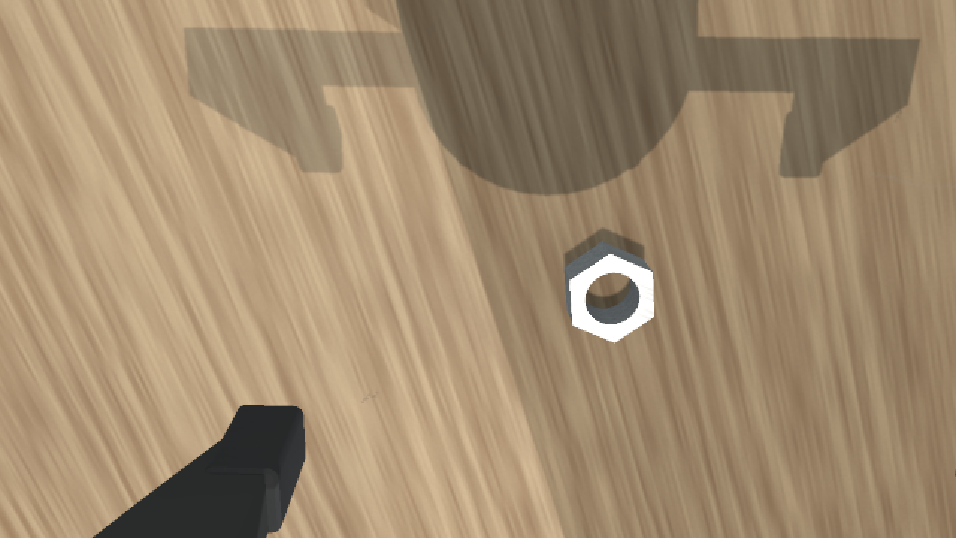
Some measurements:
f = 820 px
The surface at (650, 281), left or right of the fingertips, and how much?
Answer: About 17 millimetres right.
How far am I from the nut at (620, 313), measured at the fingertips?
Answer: About 78 millimetres straight-line.
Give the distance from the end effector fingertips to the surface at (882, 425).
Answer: Looks like 126 millimetres.
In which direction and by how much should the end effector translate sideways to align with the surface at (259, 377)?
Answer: 78 millimetres left, roughly.
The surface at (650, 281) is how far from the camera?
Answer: The surface at (650, 281) sits about 189 millimetres away.
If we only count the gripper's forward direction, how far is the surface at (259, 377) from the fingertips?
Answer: 78 millimetres.
